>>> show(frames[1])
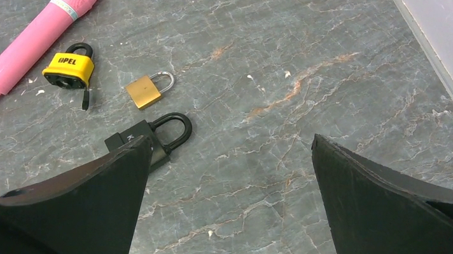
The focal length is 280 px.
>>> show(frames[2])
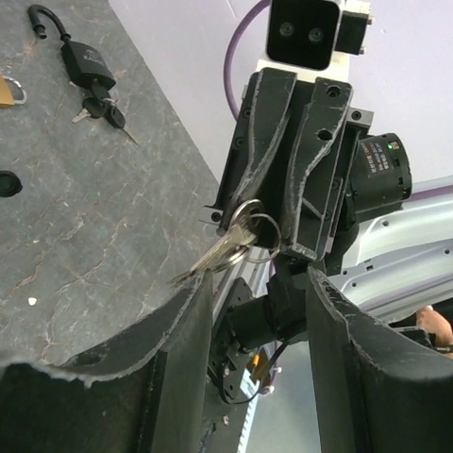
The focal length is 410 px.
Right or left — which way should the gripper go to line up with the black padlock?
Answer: Left.
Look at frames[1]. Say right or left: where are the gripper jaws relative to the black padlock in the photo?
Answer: Right.
